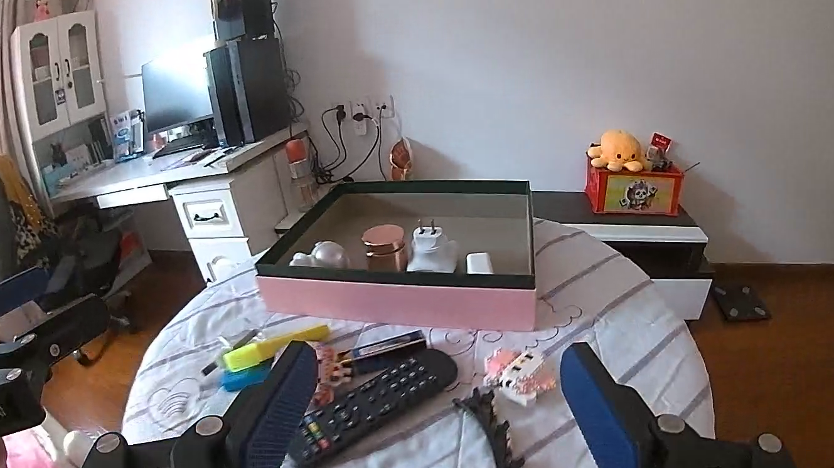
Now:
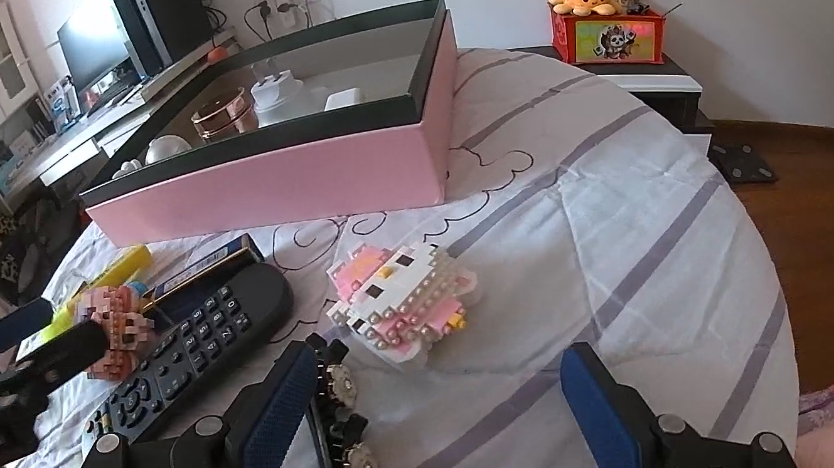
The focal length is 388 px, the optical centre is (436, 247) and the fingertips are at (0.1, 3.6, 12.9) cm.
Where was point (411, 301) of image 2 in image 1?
[535, 374]
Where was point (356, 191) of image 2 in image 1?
[484, 318]
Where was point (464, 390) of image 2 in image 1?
[551, 414]
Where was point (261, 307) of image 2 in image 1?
[443, 373]
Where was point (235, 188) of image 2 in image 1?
[401, 300]
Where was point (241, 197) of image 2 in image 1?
[404, 306]
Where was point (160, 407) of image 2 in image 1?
[373, 420]
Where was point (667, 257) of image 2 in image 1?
[645, 367]
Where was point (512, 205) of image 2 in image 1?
[571, 335]
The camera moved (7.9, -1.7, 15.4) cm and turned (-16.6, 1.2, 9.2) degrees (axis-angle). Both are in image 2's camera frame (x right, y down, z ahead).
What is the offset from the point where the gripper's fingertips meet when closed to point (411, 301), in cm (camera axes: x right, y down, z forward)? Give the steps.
In image 1: (535, 374)
Lens distortion: too large to triangulate
Estimated depth: about 12.0 cm
Right of the camera = (x - centre x) * depth / focal length = (411 - 436) * 12.0 / 388 = -0.8 cm
Down from the camera = (y - centre y) * depth / focal length = (301 - 247) * 12.0 / 388 = 1.7 cm
Offset = (right, down, depth) - fingertips = (-0.8, 1.7, 12.0) - (0.1, 3.6, 12.9) = (-0.9, -1.9, -0.9) cm
Between the fingers? no
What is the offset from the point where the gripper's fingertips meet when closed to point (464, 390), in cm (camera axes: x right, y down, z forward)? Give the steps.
In image 1: (551, 414)
Lens distortion: too large to triangulate
Estimated depth: about 11.8 cm
Right of the camera: about 0.9 cm
Down from the camera: about 4.6 cm
Offset = (right, down, depth) - fingertips = (0.9, 4.6, 11.8) - (0.1, 3.6, 12.9) = (0.8, 1.0, -1.1) cm
Between the fingers? yes
